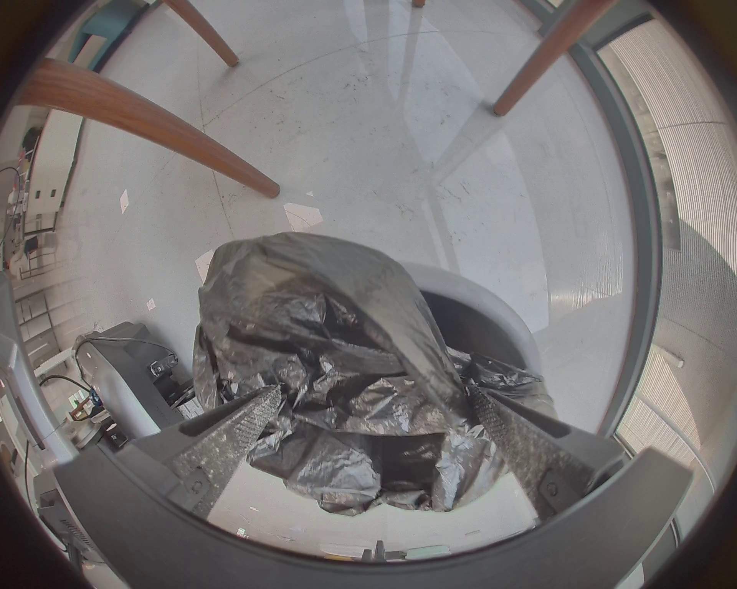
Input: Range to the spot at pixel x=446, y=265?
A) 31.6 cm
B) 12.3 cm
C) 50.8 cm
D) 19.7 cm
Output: A) 31.6 cm
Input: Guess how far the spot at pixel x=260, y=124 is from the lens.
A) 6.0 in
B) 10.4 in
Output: B) 10.4 in
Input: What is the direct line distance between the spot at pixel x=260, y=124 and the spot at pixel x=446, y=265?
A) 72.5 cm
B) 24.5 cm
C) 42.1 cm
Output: C) 42.1 cm
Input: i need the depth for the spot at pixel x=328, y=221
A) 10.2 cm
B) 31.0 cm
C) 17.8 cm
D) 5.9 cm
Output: B) 31.0 cm
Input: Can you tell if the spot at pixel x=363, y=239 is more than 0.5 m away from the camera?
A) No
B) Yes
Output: A) No
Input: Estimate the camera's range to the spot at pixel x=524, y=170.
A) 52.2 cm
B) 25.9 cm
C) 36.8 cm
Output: B) 25.9 cm
